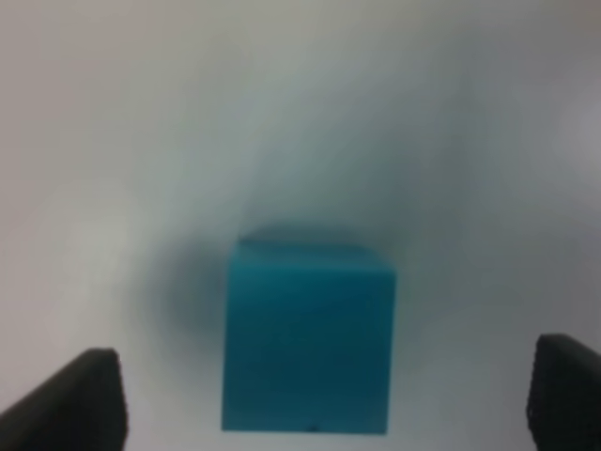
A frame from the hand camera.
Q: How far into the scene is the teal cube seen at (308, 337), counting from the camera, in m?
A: 0.124 meters
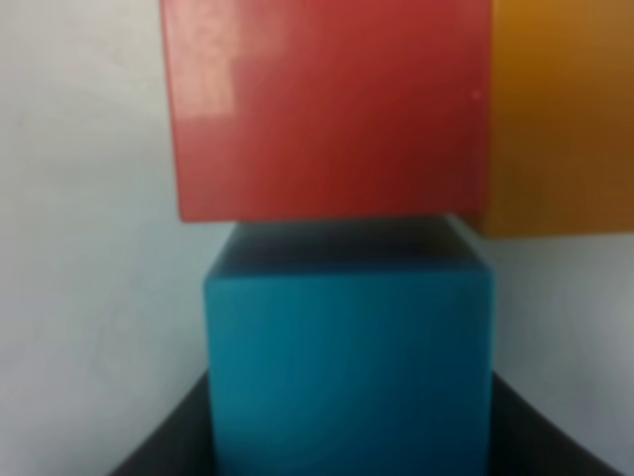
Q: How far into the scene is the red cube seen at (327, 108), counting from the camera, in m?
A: 0.076 meters
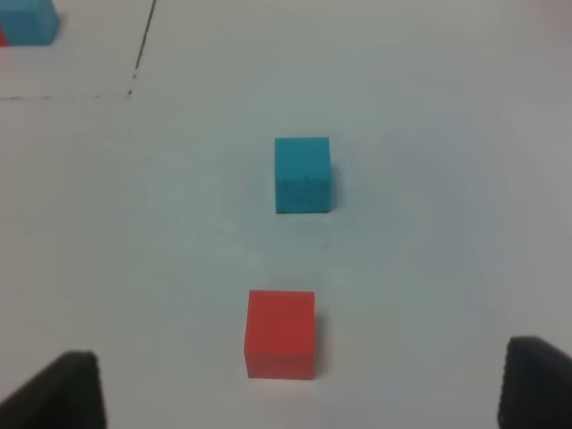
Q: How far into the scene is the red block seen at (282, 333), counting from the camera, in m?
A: 0.324 meters
